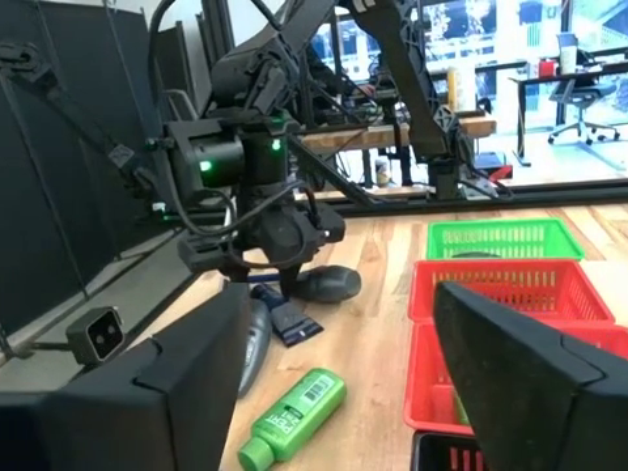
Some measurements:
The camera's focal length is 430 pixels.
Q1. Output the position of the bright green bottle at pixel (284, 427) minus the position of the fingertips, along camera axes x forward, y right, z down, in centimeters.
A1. 19.7, -2.9, 12.0

